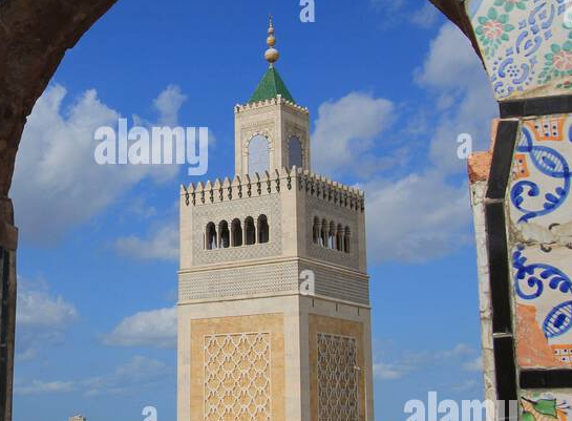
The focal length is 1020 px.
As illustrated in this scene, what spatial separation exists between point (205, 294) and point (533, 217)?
2226 centimetres

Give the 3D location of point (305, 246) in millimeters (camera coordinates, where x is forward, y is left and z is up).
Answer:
(24521, -446, -843)

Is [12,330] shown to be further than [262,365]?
No

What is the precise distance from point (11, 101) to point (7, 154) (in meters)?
0.22

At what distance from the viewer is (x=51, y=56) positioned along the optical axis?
397cm

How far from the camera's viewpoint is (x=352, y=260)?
26.8 m

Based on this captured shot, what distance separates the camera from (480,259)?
294 cm

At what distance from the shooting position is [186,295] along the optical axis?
25.1 metres

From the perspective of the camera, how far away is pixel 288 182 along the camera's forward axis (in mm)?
24633

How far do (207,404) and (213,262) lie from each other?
11.2 feet

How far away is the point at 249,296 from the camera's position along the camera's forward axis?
80.0 feet

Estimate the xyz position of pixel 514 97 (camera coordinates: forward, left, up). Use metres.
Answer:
(2.98, -0.63, 0.32)

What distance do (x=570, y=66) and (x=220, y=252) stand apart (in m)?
22.4

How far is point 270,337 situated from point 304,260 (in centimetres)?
198

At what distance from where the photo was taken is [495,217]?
2930 mm

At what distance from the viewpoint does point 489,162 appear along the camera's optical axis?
2.97 metres

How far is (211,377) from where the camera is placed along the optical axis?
24.5 meters

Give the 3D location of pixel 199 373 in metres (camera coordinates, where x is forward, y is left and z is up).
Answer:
(24.61, 2.08, -3.91)

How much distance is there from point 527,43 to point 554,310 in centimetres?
76
